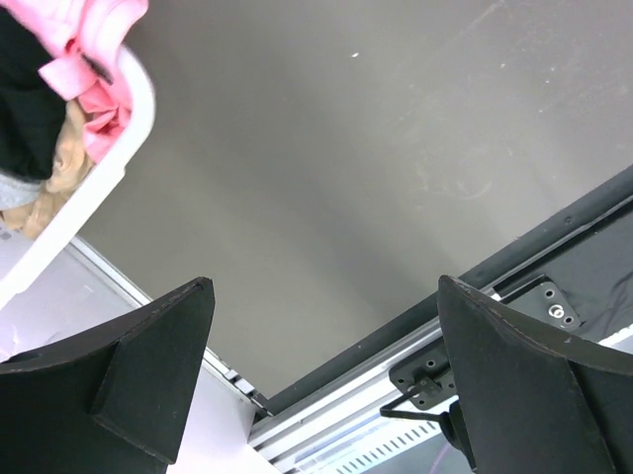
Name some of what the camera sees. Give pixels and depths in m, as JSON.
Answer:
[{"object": "white basket", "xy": [114, 168], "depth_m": 0.250}]

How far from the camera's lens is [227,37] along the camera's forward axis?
0.313 m

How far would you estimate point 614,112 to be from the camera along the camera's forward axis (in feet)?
1.052

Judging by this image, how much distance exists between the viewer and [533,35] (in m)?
0.302

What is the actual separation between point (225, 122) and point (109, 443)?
0.989 feet

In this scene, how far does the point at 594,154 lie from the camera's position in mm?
335

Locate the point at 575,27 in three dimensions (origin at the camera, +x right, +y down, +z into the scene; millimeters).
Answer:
(198, -164, 298)

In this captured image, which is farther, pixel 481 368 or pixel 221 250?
pixel 221 250

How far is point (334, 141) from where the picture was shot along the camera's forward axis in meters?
0.343

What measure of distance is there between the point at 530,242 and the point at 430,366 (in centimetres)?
16.9

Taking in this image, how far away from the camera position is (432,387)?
0.434m

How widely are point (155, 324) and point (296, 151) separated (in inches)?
10.54

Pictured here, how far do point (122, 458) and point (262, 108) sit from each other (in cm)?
29.7

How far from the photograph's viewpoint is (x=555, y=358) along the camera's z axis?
0.238 feet

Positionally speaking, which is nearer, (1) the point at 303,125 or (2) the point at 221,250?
(1) the point at 303,125

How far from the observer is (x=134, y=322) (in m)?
0.098

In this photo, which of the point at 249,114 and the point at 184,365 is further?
the point at 249,114

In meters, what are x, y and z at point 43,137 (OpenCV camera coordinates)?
(-0.202, -0.073, 0.277)
